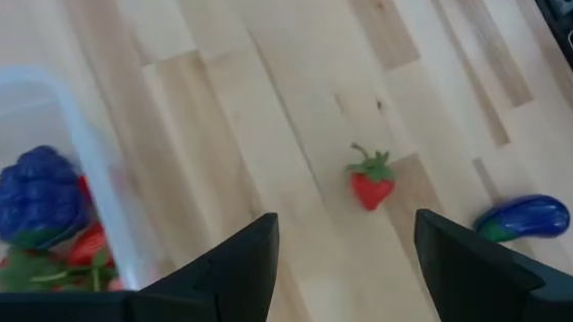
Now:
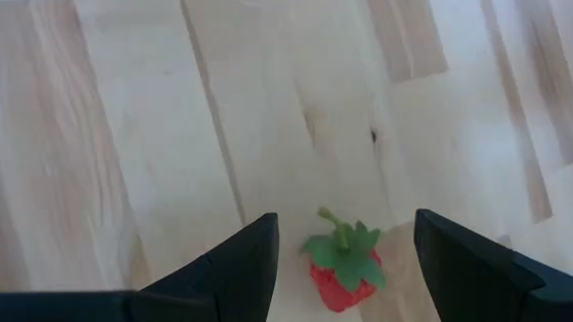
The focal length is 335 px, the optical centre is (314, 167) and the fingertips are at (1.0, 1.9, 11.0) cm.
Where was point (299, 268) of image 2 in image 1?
[344, 186]
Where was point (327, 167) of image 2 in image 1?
[352, 124]
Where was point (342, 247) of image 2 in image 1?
[369, 166]
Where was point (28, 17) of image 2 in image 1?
[177, 65]
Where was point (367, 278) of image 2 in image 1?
[387, 178]
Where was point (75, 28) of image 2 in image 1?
[201, 68]
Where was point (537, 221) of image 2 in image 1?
[499, 145]
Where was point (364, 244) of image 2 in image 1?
[381, 161]
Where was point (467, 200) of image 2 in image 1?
[447, 137]
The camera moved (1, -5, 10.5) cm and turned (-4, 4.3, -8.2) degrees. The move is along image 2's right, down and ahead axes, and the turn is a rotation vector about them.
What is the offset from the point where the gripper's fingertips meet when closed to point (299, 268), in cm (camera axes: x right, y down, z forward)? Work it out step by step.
Same point in image 1: (344, 186)
Lens distortion: small
Without the rotation = (344, 186) rotated by (4, -4.3, 8.2) degrees = (317, 165)
Shift in y = 165 − 268 = -103 px
Pixels from centre = 165 − 167 = -2 px
Depth = (focal length × move down − pixels from centre × move ahead) ÷ shift = (335 × (-5) − (-2) × 10.5) ÷ (-103) = (-1675 − (-21)) ÷ (-103) = -1654 ÷ (-103) = 16.1 cm
Right of the camera = (x − centre x) × depth ÷ focal length = (299 − 314) × 16.1 ÷ 335 = -0.7 cm
Down from the camera = (y − centre y) × depth ÷ focal length = (268 − 167) × 16.1 ÷ 335 = 4.9 cm
From the fingertips = (right, down, depth) − fingertips = (-0.7, 4.9, 16.1) − (1.0, 1.9, 11.0) = (-1.7, 3.0, 5.1) cm
Is that point where the fingertips would close? no
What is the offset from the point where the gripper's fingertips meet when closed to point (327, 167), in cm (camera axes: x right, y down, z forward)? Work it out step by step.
Same point in image 1: (352, 124)
Lens distortion: small
Without the rotation = (352, 124) rotated by (4, -4.3, 8.2) degrees = (334, 105)
Shift in y = 105 − 167 = -62 px
Pixels from centre = 105 − 167 = -62 px
Depth = (focal length × move down − pixels from centre × move ahead) ÷ shift = (335 × (-5) − (-62) × 10.5) ÷ (-62) = (-1675 − (-651)) ÷ (-62) = -1024 ÷ (-62) = 16.5 cm
Right of the camera = (x − centre x) × depth ÷ focal length = (327 − 314) × 16.5 ÷ 335 = 0.6 cm
Down from the camera = (y − centre y) × depth ÷ focal length = (167 − 167) × 16.5 ÷ 335 = 0.0 cm
From the fingertips = (right, down, depth) − fingertips = (0.6, 0.0, 16.5) − (1.0, 1.9, 11.0) = (-0.4, -1.9, 5.5) cm
Is that point where the fingertips would close? no
